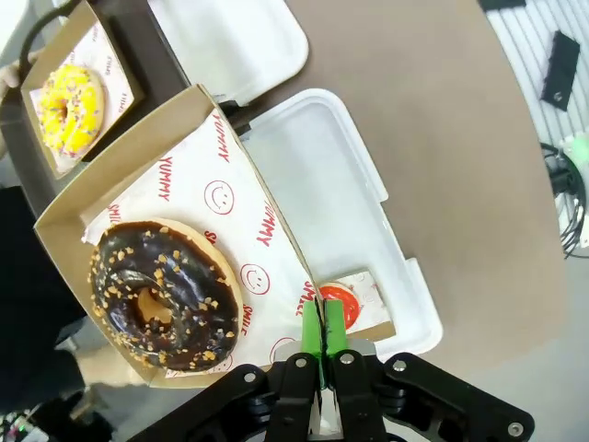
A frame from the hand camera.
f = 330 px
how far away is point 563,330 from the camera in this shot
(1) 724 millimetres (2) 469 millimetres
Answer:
2
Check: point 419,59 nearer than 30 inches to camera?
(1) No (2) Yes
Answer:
2
